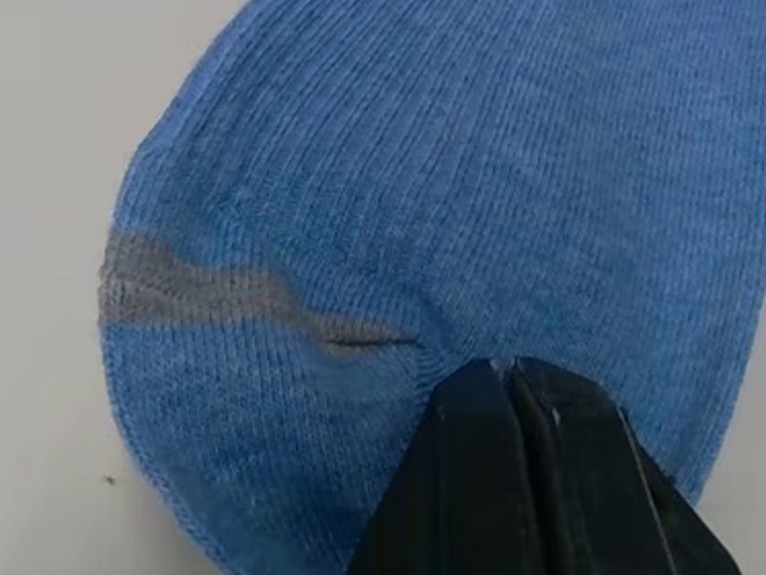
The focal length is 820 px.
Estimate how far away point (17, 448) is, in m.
0.10
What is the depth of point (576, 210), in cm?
11.1
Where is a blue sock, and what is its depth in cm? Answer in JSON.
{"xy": [485, 132], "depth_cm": 11.4}
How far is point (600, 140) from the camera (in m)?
0.12
